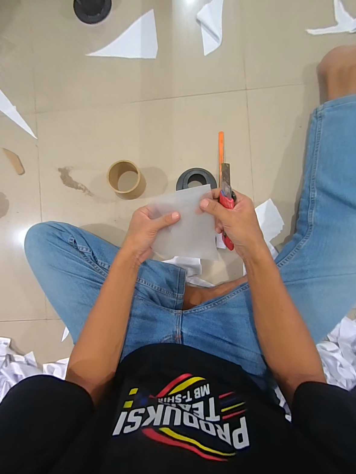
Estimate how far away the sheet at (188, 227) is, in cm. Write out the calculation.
Endpoints: (206, 184), (205, 260)
Real size ≈ 15.4 cm
Size in the image = √((206 − 205)² + (260 − 184)²) = 76 px
Focal length ≈ 200 px
Distance from the camera = focal length × real size / size in the image = 200 × 15.4 / 76 = 40.5 cm
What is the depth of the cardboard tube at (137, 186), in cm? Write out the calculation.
Endpoints: (126, 160), (126, 199)
Real size ≈ 10.2 cm
Size in the image = 199 − 160 = 39 px
Distance from the camera = focal length × real size / size in the image = 200 × 10.2 / 39 = 52.3 cm
